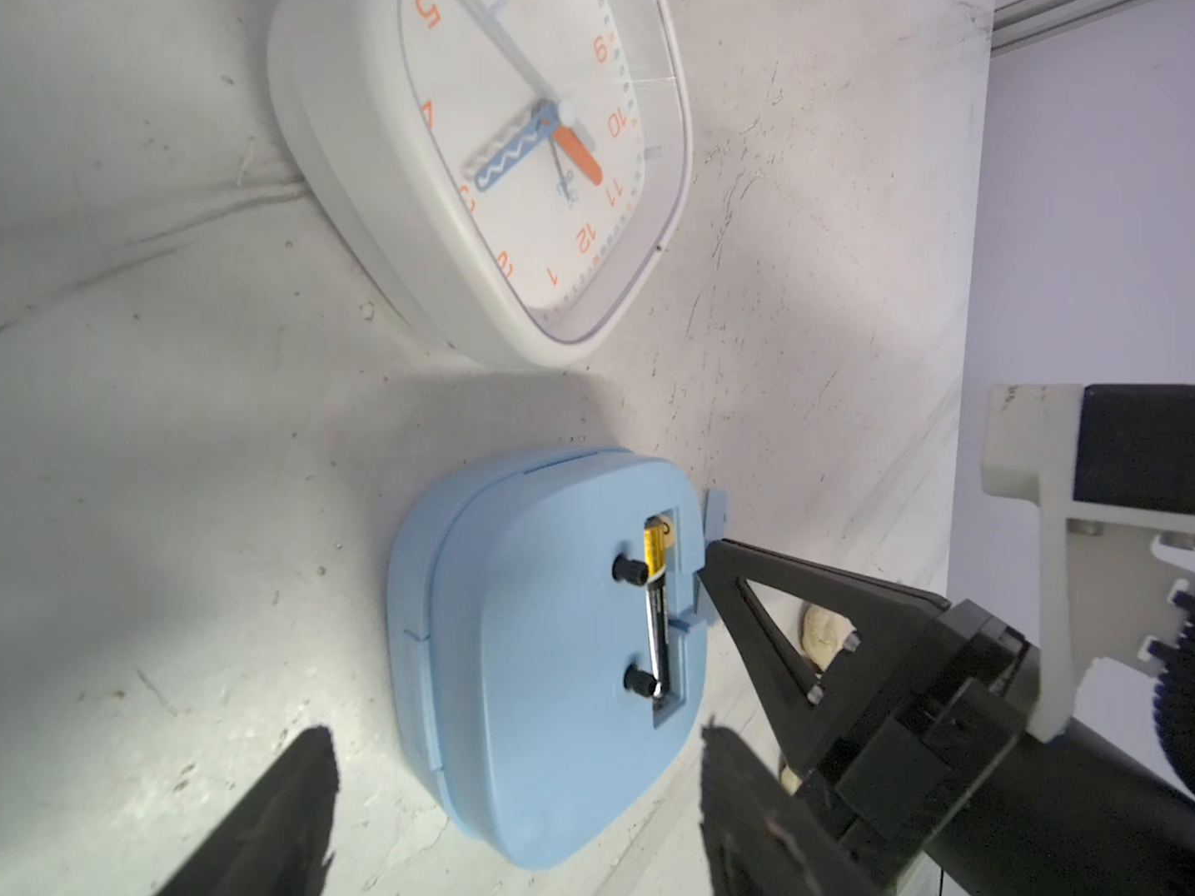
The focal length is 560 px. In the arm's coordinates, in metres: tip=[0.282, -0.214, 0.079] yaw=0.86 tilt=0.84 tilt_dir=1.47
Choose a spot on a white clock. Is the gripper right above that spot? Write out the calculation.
White clock: at (479, 94)
Spot straight below the gripper: (391, 674)
Offset right in the image ~ 0.007 m
Offset up in the image ~ 0.116 m
Image right, in the arm's axes = (cos(yaw), sin(yaw)) = (cos(0.86), sin(0.86)) = (0.652, 0.758)
Image up, in the arm's axes = (-sin(yaw), cos(yaw)) = (-0.758, 0.652)
Move = offset right * image right + offset up * image up = 0.007 * (0.652, 0.758) + 0.116 * (-0.758, 0.652) = (-0.083, 0.081) m
Goal = tip + move = (0.282, -0.214) + (-0.083, 0.081) = (0.199, -0.133) m
Distance to move = sqrt((-0.083)**2 + 0.081**2) = 0.116 m
Lined up (within 0.02 m)? 0.116 >= 0.02, so no
